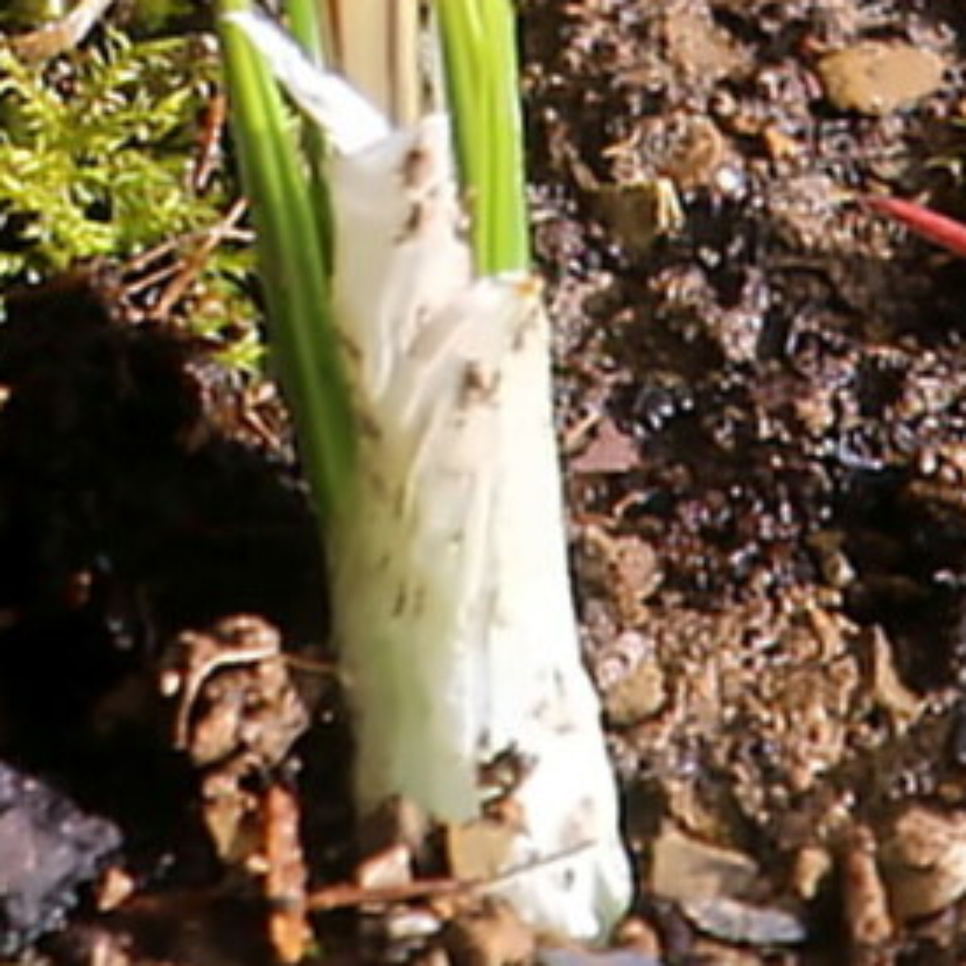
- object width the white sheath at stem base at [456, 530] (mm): 9
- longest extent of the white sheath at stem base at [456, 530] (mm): 36
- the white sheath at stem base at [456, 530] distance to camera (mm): 185
